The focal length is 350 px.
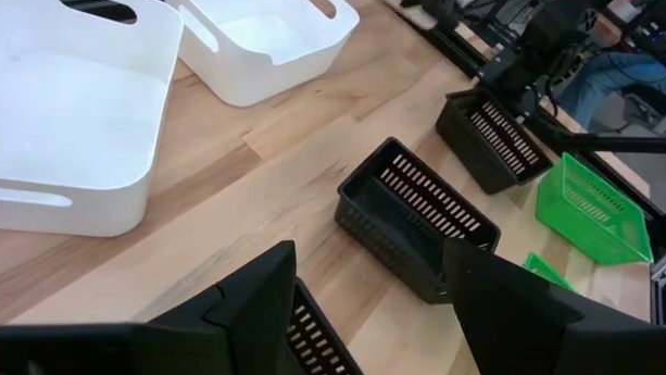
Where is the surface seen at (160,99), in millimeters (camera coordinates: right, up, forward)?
(-172, 88, 353)

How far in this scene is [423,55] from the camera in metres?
0.640

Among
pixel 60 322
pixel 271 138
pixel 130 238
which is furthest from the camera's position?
pixel 271 138

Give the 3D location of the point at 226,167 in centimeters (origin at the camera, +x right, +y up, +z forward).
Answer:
(-10.2, 1.9, 34.1)

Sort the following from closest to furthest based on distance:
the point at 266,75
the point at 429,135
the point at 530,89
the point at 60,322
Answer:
the point at 60,322
the point at 266,75
the point at 429,135
the point at 530,89

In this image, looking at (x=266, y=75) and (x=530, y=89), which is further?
(x=530, y=89)

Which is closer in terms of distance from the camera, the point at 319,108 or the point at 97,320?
the point at 97,320

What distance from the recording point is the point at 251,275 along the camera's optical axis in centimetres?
7.9

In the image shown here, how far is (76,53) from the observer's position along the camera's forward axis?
0.336 meters

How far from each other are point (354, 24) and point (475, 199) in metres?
0.278

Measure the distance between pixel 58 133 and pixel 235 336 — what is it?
12.63 inches

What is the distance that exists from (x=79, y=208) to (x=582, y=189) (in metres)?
0.674

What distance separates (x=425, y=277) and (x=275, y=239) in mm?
143

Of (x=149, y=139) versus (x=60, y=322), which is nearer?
(x=60, y=322)

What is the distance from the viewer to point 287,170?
0.370 metres

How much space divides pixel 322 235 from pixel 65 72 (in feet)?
0.925

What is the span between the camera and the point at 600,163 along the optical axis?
0.681 metres

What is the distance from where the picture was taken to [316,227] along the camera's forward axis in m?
0.346

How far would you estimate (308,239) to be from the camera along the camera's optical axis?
33.5 cm

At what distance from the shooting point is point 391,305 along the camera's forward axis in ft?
1.090

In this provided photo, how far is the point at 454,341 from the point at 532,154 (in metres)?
0.333

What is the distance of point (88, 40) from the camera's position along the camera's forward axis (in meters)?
0.330

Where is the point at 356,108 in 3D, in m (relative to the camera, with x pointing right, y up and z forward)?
(0.032, 0.107, 0.476)
